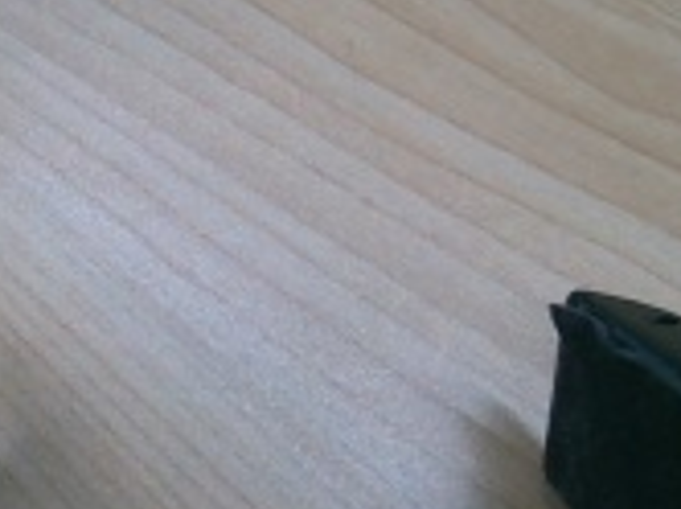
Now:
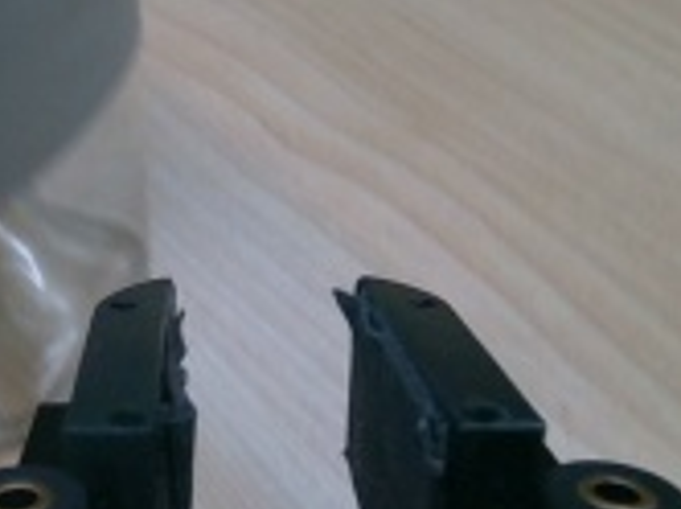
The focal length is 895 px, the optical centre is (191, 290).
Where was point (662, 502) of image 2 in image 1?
on the gripper
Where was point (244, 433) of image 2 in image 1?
out of view
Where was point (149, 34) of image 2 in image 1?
out of view
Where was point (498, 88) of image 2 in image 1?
out of view
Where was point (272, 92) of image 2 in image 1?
out of view
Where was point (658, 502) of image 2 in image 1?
on the gripper
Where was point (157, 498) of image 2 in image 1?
on the gripper
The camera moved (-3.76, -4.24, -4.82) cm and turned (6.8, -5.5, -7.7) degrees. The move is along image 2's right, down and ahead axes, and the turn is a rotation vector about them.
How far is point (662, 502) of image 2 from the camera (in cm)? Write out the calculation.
Match in image 1: it moves with the camera, so can't triangulate
Depth: about 6.8 cm
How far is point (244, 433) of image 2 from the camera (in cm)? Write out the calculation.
Match in image 1: out of view, so can't triangulate
Depth: about 18.6 cm
